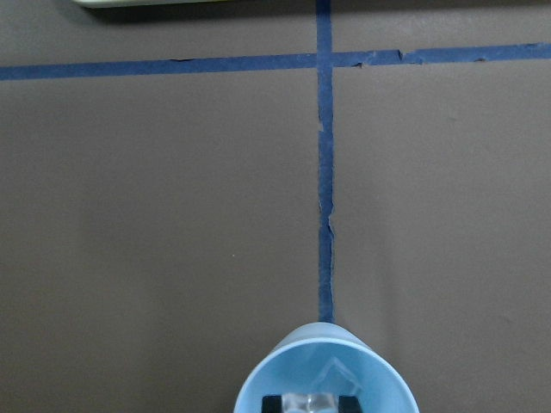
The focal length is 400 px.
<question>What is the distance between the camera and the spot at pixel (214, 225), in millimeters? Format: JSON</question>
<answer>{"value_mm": 256}</answer>
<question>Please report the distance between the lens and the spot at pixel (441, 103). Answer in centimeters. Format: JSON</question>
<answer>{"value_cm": 24.9}</answer>
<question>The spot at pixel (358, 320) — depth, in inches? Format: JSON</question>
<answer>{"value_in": 9.6}</answer>
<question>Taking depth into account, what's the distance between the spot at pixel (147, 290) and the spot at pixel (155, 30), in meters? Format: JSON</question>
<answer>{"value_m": 0.174}</answer>
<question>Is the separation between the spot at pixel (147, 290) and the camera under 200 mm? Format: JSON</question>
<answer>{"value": false}</answer>
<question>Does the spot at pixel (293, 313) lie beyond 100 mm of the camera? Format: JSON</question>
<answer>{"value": true}</answer>
